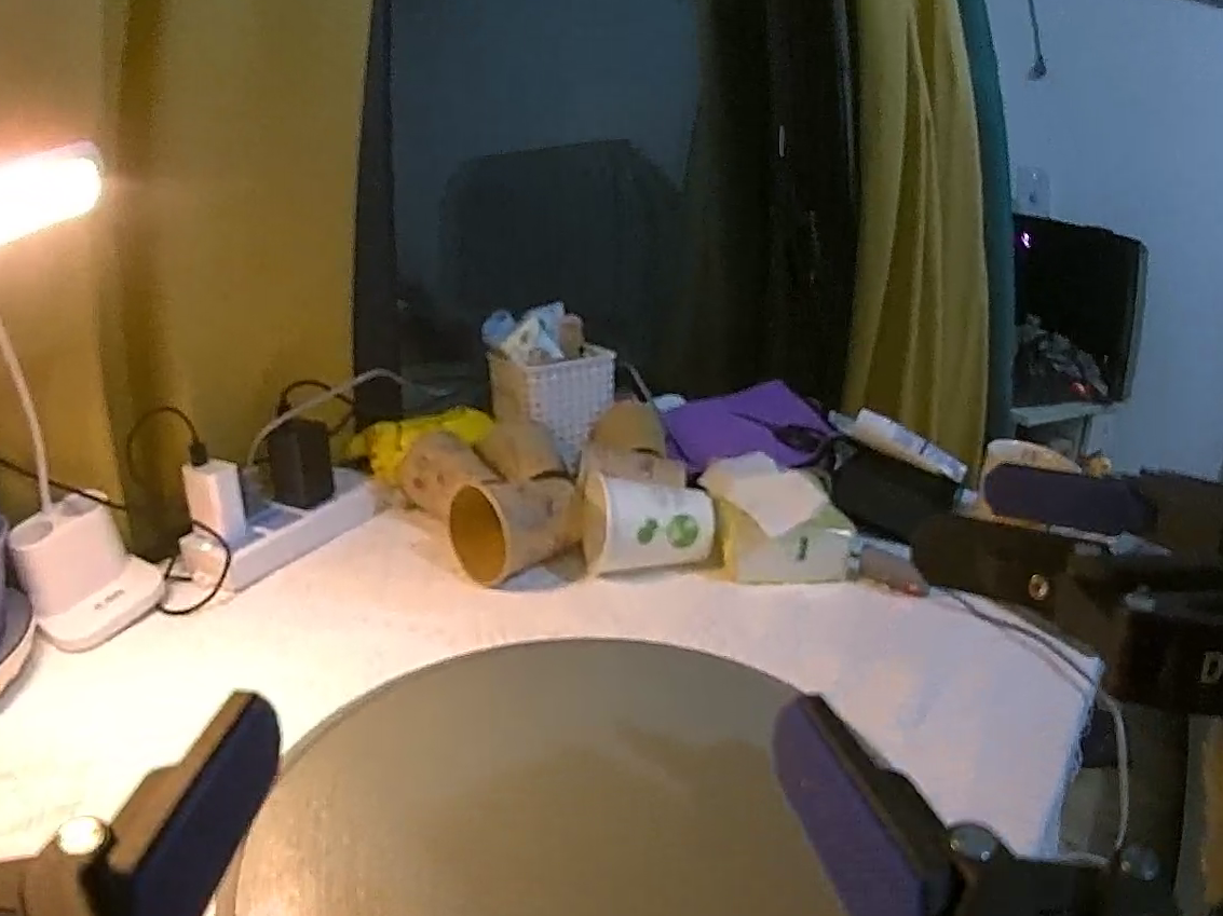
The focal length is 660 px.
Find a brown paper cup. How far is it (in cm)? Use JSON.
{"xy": [504, 530], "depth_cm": 43.4}
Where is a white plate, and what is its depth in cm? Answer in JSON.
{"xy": [7, 656], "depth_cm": 32.4}
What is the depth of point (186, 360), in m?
0.457
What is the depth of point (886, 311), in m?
0.995
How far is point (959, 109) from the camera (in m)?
0.818
